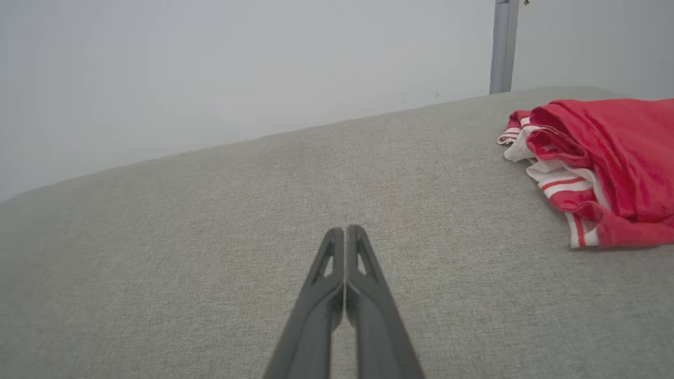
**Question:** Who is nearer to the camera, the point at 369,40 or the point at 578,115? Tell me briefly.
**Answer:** The point at 578,115 sits closer.

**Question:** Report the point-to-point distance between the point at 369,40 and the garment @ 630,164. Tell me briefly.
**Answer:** It's about 0.462 m.

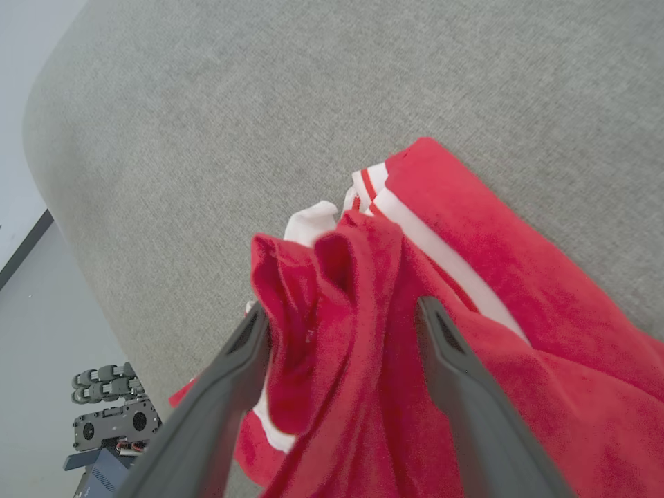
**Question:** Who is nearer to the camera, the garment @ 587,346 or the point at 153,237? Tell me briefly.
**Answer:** The garment @ 587,346 sits closer.

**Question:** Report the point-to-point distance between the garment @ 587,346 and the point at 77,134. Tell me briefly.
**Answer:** It's about 0.369 m.

